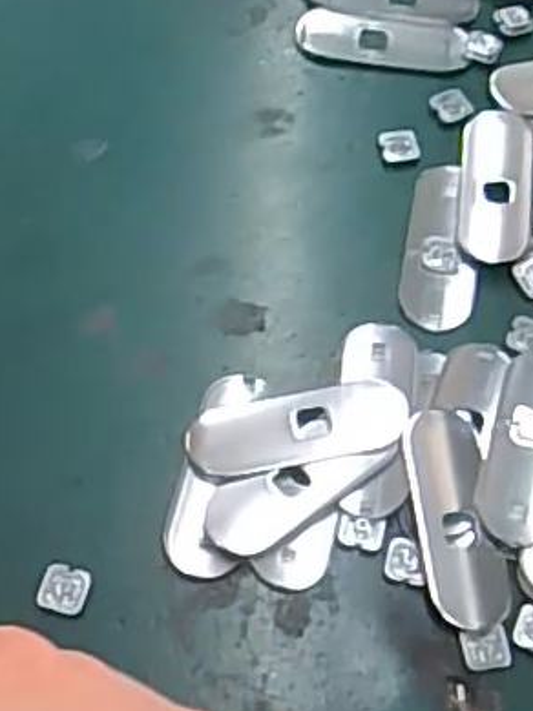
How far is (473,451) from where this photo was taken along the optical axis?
244mm

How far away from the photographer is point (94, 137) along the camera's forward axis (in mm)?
286

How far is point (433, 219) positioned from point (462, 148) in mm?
24

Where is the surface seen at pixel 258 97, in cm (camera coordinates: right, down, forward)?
(-0.2, -7.1, 29.4)

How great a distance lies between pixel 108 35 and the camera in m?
0.301

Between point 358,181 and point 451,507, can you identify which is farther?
point 358,181

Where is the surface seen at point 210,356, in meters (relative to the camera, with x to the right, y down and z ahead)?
(-0.014, 0.000, 0.257)

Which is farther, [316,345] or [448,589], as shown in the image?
[316,345]

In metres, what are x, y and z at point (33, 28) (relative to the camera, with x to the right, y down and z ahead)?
(-0.066, -0.093, 0.302)

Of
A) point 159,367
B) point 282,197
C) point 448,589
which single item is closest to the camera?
point 448,589

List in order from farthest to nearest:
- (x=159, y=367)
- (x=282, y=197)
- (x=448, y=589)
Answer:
1. (x=282, y=197)
2. (x=159, y=367)
3. (x=448, y=589)

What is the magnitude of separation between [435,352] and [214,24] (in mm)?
117

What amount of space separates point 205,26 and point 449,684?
0.629ft

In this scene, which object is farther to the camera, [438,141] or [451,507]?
[438,141]

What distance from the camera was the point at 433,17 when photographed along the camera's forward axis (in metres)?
0.309

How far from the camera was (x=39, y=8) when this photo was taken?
307 mm

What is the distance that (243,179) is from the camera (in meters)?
0.282

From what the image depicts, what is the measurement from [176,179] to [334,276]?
50mm

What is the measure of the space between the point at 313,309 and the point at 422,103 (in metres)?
0.073

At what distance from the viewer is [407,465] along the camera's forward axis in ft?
0.785

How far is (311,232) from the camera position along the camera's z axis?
27.6 cm

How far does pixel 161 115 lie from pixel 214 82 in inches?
0.71

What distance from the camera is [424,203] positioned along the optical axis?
0.281m
